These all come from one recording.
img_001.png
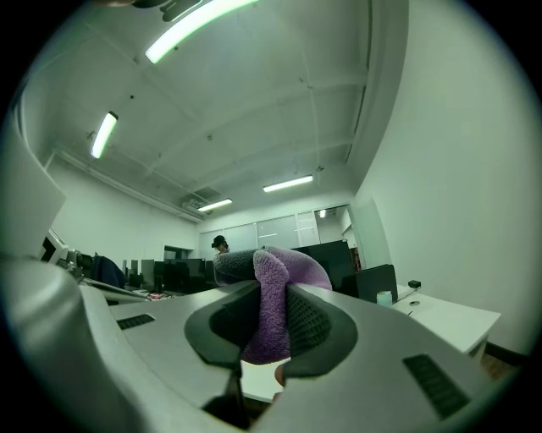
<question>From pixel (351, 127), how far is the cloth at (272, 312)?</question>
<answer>3.85 metres</answer>
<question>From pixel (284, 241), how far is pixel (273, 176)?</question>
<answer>2.05 metres</answer>
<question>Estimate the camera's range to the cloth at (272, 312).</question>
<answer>0.09 metres</answer>
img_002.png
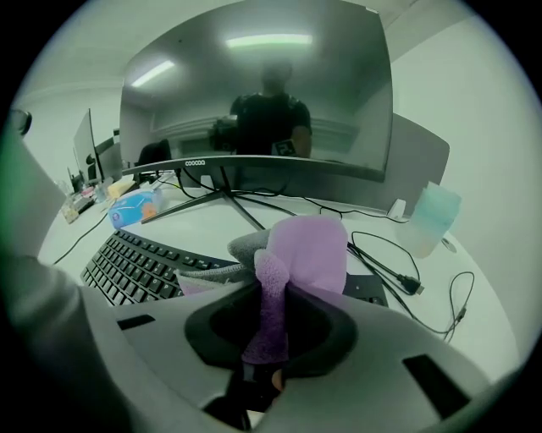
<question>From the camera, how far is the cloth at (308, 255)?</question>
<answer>0.11 metres</answer>
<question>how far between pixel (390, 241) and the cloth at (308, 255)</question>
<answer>0.23 metres</answer>
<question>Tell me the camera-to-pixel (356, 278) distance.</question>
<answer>0.12 metres</answer>
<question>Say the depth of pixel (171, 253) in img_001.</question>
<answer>3.60 metres</answer>
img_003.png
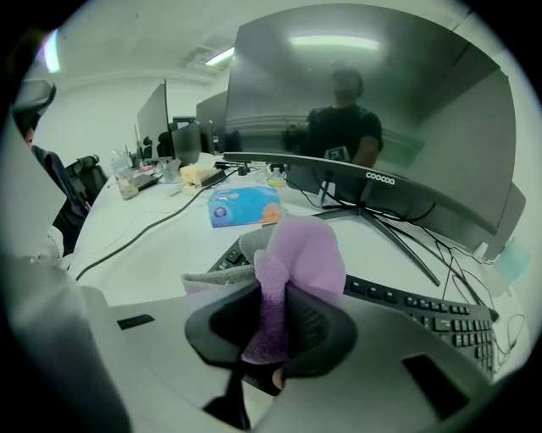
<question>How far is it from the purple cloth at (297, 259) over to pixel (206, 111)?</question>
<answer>1.11 metres</answer>
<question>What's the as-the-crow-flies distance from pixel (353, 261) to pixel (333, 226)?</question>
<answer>0.09 metres</answer>
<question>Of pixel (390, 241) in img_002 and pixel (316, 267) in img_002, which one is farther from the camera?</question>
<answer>pixel (390, 241) in img_002</answer>
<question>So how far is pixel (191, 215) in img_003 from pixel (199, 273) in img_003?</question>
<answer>0.17 metres</answer>
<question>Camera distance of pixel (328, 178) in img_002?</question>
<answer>0.29 metres</answer>
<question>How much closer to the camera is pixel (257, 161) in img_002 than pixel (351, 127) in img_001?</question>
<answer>2.32 metres</answer>
